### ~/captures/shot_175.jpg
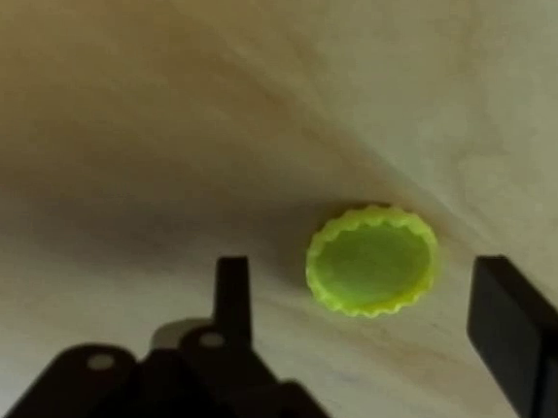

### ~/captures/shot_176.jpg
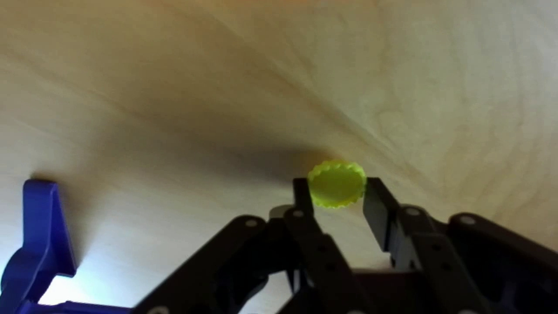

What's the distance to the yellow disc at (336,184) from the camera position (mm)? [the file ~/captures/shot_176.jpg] 159 millimetres
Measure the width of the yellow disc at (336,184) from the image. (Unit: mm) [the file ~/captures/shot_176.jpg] 30 millimetres
